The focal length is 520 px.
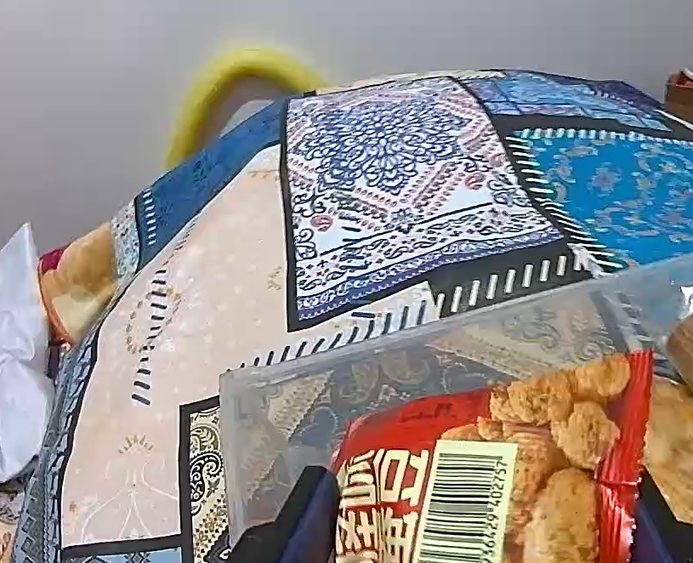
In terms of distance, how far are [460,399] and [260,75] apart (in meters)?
1.170

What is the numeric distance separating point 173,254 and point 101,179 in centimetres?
104.4

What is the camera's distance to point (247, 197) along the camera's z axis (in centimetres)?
39.6

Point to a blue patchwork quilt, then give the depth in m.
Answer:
(444, 192), 0.350 m

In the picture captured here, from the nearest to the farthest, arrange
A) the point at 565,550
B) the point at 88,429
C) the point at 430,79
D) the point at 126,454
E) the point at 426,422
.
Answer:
the point at 565,550
the point at 426,422
the point at 126,454
the point at 88,429
the point at 430,79

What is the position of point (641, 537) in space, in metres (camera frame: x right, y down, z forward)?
(0.052, 0.047, 0.076)

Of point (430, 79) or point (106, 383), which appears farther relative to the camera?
point (430, 79)

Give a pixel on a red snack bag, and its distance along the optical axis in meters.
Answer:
[479, 533], 0.090 meters

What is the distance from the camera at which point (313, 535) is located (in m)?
0.095

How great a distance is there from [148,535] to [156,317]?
0.502 feet

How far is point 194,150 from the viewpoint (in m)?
1.229

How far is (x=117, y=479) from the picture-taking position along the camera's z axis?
0.877 ft

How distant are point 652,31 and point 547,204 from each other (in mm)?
1202

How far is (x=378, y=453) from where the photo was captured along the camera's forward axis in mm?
112

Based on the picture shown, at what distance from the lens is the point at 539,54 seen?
3.835 ft

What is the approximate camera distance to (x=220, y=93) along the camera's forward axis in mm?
1158

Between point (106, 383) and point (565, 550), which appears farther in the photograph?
point (106, 383)

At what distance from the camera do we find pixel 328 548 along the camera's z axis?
100 mm

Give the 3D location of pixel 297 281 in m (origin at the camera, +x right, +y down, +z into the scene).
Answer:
(-0.031, 0.000, 0.331)

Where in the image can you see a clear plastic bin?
(275,413)
